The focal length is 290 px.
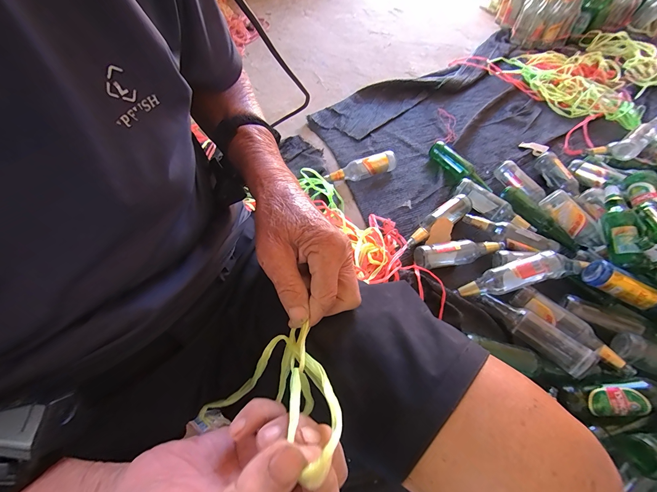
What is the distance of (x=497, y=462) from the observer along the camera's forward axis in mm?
183

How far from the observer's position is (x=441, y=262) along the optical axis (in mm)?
839

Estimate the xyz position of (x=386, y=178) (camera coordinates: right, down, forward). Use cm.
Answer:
(20.7, -24.6, 104.9)

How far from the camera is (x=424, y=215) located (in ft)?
3.080

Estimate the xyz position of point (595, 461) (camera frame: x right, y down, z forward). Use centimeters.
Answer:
(17.0, 13.8, 18.5)

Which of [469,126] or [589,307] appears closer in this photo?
[589,307]

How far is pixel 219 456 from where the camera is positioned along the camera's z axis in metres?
0.192

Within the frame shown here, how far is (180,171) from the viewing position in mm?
237

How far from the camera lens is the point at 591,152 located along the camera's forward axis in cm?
108.4

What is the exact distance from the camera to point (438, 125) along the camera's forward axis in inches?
47.43

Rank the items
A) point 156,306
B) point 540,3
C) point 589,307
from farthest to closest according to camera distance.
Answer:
point 540,3 → point 589,307 → point 156,306

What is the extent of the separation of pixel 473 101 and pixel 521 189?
57.6 cm

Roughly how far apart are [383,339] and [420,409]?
57mm

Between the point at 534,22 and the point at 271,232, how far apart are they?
2.002 m

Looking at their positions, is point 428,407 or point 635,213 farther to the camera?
point 635,213

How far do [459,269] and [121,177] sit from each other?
84.7cm

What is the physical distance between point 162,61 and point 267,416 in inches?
10.01

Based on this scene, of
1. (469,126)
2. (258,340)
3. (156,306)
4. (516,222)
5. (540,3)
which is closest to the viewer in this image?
(156,306)

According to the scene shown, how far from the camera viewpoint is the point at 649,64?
136.0cm

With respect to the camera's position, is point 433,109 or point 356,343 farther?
point 433,109

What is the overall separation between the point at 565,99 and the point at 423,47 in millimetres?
738

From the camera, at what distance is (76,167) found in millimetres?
175

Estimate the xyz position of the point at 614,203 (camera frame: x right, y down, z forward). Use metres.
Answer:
(0.775, -0.116, 0.787)
